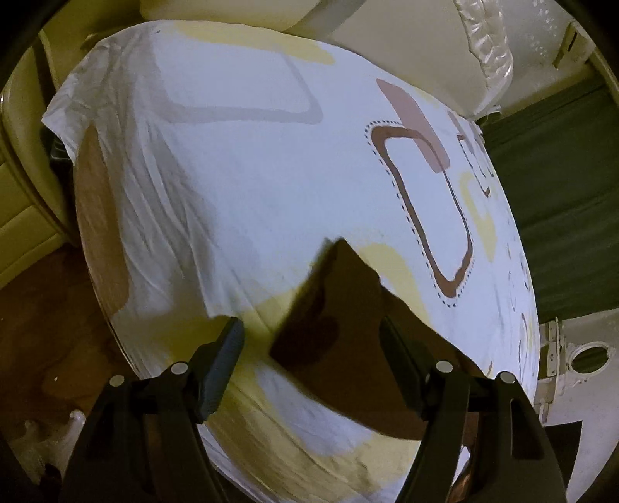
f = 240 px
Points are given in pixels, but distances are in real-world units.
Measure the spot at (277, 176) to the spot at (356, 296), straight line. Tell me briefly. About 0.091 m apart.
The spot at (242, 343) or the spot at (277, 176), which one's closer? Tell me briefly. The spot at (242, 343), by the look of it.
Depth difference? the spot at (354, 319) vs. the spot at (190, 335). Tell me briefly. Roughly 0.046 m farther from the camera.
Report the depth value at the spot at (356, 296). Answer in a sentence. I'd estimate 0.152 m.
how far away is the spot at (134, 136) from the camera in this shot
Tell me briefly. Estimated at 0.094 m.
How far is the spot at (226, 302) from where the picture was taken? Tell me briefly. About 0.111 m.
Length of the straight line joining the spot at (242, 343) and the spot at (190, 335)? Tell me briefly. Best guess: 0.026 m.
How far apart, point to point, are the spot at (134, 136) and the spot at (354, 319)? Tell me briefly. approx 0.176 m
